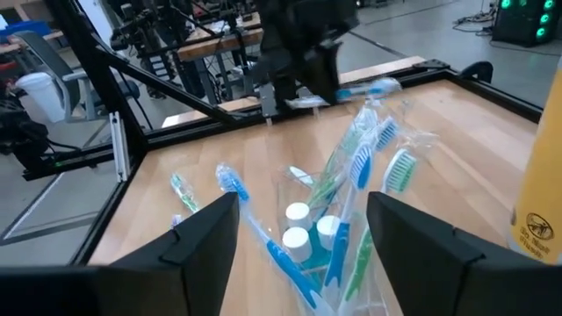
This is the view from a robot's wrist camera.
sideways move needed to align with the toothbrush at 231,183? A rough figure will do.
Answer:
0.05 metres to the left or so.
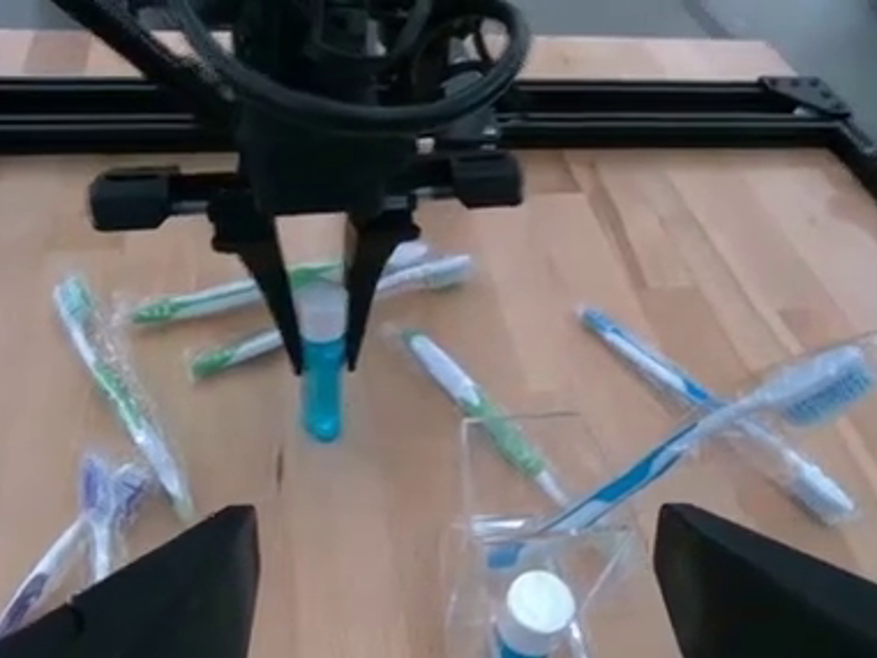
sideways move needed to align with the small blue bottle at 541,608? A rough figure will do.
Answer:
0.04 metres to the right or so.
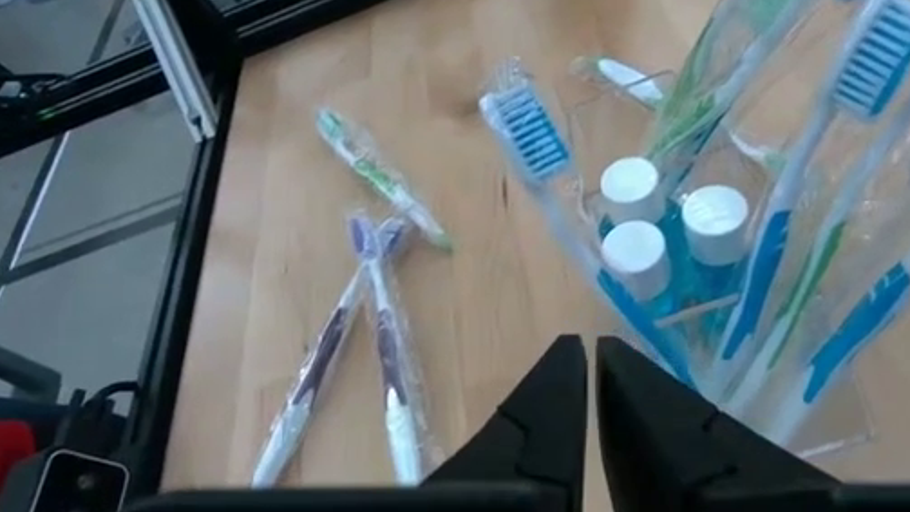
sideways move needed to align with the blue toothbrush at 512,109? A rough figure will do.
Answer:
0.02 metres to the left or so.
